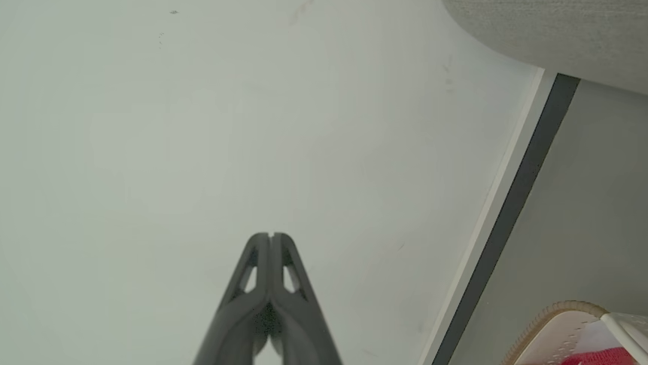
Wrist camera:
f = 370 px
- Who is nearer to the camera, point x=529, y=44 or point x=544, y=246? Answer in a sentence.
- The nearer one is point x=529, y=44.
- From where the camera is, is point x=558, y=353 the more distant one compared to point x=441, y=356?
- No
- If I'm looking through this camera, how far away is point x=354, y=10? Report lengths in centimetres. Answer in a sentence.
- The camera is 51.7 cm from point x=354, y=10.
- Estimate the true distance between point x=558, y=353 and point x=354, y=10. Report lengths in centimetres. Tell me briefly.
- Just about 50.7 cm.
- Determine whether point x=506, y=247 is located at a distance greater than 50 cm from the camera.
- Yes
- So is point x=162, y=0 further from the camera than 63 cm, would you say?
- No
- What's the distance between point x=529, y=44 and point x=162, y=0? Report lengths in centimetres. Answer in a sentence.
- They're about 41.4 cm apart.
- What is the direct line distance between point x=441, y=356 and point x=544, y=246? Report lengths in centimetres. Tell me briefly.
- Estimated: 35.0 cm.
